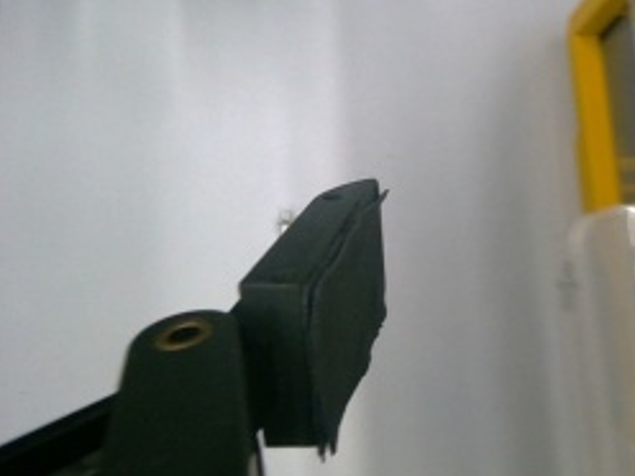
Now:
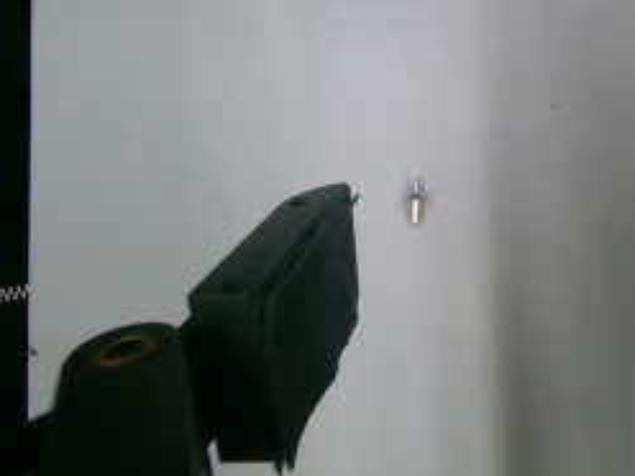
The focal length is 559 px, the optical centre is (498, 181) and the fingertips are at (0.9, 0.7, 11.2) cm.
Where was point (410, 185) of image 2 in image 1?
[282, 215]
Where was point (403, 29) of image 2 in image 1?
[277, 104]
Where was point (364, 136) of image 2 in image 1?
[249, 182]
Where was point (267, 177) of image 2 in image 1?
[177, 215]
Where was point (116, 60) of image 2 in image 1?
[60, 129]
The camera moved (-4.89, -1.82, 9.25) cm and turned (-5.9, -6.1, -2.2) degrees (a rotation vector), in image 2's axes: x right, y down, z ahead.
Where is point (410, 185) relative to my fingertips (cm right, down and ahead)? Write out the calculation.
Same point in image 1: (282, 215)
Lens distortion: small
Without the rotation = (282, 215) rotated by (5.9, 6.1, 2.2) degrees = (348, 150)
Parallax in x = 348 - 410 = -62 px
Pixels from centre = 348 - 498 = -150 px
Depth = (focal length * move right - pixels from centre * move ahead) / parallax = (559 * (-4.89) - (-150) * 9.25) / (-62) = (-2733.51 - (-1387.5)) / (-62) = -1346.01 / (-62) = 21.7 cm
Right of the camera = (x - centre x) * depth / focal length = (410 - 498) * 21.7 / 559 = -3.4 cm
Down from the camera = (y - centre y) * depth / focal length = (185 - 181) * 21.7 / 559 = 0.2 cm
Offset = (right, down, depth) - fingertips = (-3.4, 0.2, 21.7) - (0.9, 0.7, 11.2) = (-4.3, -0.5, 10.5) cm
Between the fingers? no
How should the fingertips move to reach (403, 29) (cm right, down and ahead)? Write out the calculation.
Same point in image 1: (277, 104)
Lens distortion: small
Without the rotation = (277, 104) rotated by (5.9, 6.1, 2.2) degrees = (344, 41)
Parallax in x = 344 - 403 = -59 px
Pixels from centre = 344 - 498 = -154 px
Depth = (focal length * move right - pixels from centre * move ahead) / parallax = (559 * (-4.89) - (-154) * 9.25) / (-59) = (-2733.51 - (-1424.5)) / (-59) = -1309.01 / (-59) = 22.2 cm
Right of the camera = (x - centre x) * depth / focal length = (403 - 498) * 22.2 / 559 = -3.8 cm
Down from the camera = (y - centre y) * depth / focal length = (29 - 181) * 22.2 / 559 = -6.0 cm
Offset = (right, down, depth) - fingertips = (-3.8, -6.0, 22.2) - (0.9, 0.7, 11.2) = (-4.7, -6.7, 11.0) cm
Between the fingers? no
